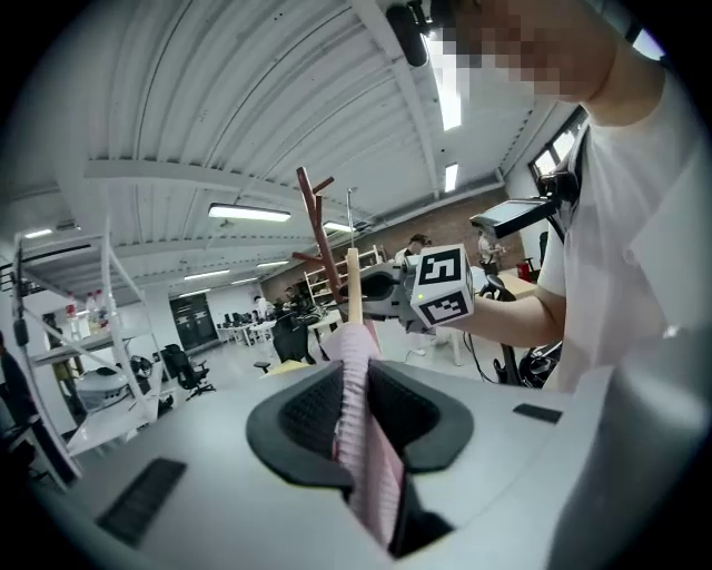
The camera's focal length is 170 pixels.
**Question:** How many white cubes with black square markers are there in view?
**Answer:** There is one white marker cube.

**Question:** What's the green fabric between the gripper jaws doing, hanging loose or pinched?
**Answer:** The fabric between the jaws is pink, not green, and it's pinched.

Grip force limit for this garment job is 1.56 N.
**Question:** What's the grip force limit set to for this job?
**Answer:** 1.56 N

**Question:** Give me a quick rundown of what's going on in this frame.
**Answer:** A gripper with dark jaws is holding pink fabric in a bright, open workspace. Next to it, a person in a white top is working with a second gripper near a reddish-brown branched stand. Desks, office chairs and a few other people are in the background.

**Question:** What's the depth to the coat rack at (316, 222), in metres?
**Answer:** Roughly 0.52 m.

